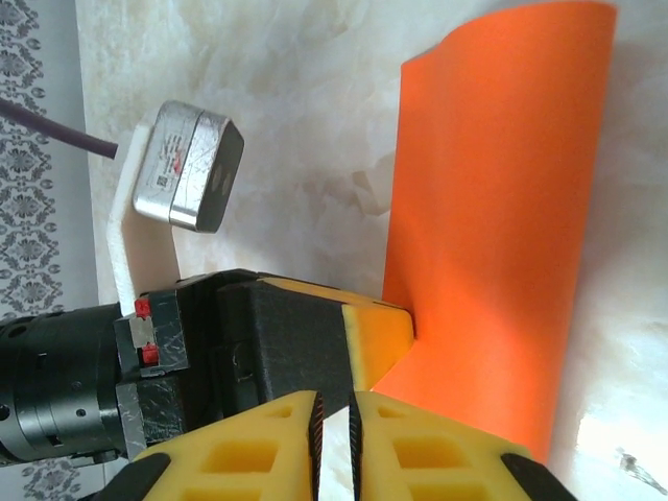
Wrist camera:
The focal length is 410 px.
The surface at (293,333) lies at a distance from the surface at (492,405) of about 72 millimetres.
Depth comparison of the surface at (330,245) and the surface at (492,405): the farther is the surface at (330,245).
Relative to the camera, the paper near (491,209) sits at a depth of 130 millimetres.
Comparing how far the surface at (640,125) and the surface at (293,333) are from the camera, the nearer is the surface at (640,125).
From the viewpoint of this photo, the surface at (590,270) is 124 millimetres away.
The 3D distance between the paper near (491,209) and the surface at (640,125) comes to 44 millimetres.
